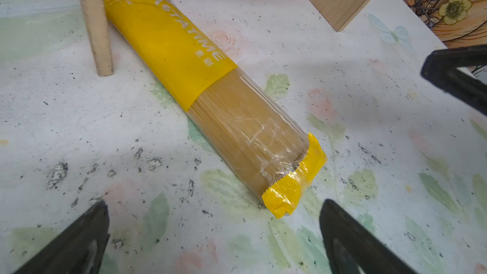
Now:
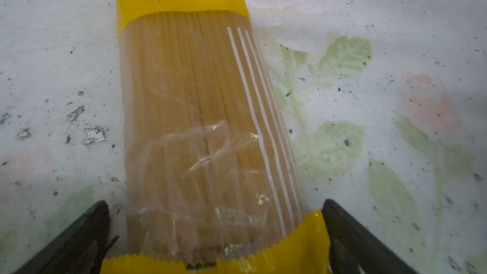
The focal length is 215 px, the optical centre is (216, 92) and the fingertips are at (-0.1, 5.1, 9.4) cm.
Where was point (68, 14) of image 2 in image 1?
[109, 91]
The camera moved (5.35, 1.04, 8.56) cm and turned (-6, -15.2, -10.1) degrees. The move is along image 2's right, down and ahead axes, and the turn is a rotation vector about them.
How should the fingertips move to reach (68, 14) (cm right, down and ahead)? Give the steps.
Match in image 1: (109, 91)
Lens distortion: small
Without the rotation = (109, 91) rotated by (6, 15.2, 10.1) degrees = (176, 57)
Parallax in x = 176 - 68 = 108 px
Pixels from centre = 176 - 216 = -40 px
Depth = (focal length * move right - pixels from centre * move ahead) / parallax = (215 * 5.35 - (-40) * 8.56) / 108 = (1150.25 - (-342.4)) / 108 = 1492.65 / 108 = 13.8 cm
Right of the camera ~ -9.5 cm
Down from the camera ~ -4.7 cm
Offset = (right, down, depth) - fingertips = (-9.5, -4.7, 13.8) - (-0.1, 5.1, 9.4) = (-9.4, -9.8, 4.4) cm
Would closing now pinch that exact spot? no
